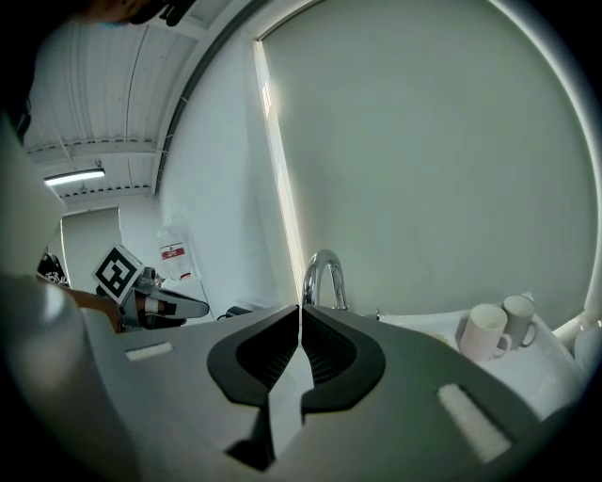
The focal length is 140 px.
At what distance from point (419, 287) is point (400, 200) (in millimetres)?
262

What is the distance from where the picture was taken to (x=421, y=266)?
333 millimetres

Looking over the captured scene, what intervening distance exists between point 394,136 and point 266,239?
511mm

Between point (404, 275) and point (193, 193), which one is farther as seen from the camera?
point (193, 193)

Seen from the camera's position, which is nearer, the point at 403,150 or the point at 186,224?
the point at 403,150

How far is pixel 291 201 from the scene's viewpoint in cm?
55.0

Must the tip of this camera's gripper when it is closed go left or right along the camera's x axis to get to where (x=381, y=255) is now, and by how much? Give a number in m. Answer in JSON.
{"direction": "right", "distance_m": 0.247}

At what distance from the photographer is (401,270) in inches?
14.51

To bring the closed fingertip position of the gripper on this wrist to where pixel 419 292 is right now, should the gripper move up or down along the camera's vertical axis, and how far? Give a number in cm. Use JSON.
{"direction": "down", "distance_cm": 11.1}

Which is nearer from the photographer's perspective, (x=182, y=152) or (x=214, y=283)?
(x=214, y=283)

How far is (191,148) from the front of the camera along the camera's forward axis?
79.7cm

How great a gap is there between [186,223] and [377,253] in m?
1.34

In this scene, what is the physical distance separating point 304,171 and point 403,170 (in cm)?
32.6

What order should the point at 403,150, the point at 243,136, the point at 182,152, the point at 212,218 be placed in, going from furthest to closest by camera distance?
the point at 182,152 → the point at 212,218 → the point at 243,136 → the point at 403,150

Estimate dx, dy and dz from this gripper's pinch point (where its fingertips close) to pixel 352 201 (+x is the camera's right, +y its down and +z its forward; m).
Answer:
(0.163, -0.164, 0.316)

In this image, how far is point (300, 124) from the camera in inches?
18.27

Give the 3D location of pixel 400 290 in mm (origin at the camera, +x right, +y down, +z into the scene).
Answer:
(304, 164, 375)

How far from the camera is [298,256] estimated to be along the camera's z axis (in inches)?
22.35

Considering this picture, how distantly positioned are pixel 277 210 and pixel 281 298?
0.33 meters

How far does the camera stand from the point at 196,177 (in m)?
0.77

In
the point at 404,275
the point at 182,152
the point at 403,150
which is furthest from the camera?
the point at 182,152

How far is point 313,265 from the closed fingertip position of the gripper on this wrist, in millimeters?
93

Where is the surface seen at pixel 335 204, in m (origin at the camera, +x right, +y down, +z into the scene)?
(0.109, -0.108, 0.454)

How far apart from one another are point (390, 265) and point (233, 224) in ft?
1.99

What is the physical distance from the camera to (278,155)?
0.54 m

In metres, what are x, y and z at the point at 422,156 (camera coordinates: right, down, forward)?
(0.328, -0.220, 0.286)

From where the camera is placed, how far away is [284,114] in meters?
0.49
